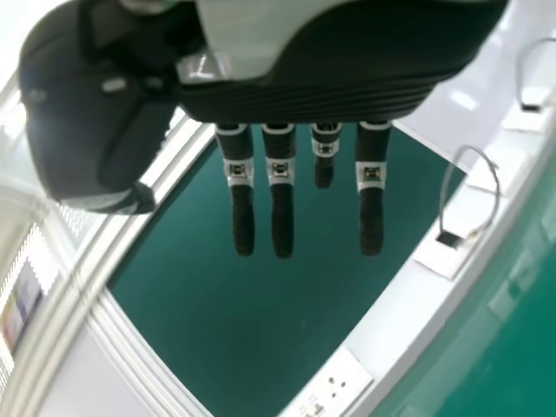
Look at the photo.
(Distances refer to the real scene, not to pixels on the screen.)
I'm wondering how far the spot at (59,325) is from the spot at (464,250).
Approximately 78.2 cm.

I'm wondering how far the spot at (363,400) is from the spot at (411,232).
Approximately 28.2 cm.

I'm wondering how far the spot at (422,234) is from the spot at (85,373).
Approximately 70.5 cm.

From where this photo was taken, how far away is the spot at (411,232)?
53.7 cm or so.

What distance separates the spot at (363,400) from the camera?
40.6 cm from the camera.

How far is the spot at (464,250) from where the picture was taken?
Roughly 45.4 cm from the viewpoint.

